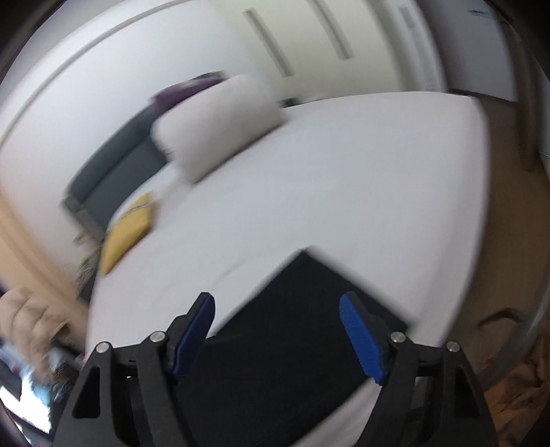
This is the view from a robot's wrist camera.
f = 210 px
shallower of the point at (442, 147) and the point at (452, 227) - the point at (452, 227)
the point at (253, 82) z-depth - 831 mm
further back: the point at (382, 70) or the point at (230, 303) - the point at (382, 70)
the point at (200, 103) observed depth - 771 mm
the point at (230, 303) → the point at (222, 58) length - 2324 mm
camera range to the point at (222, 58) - 1544 mm
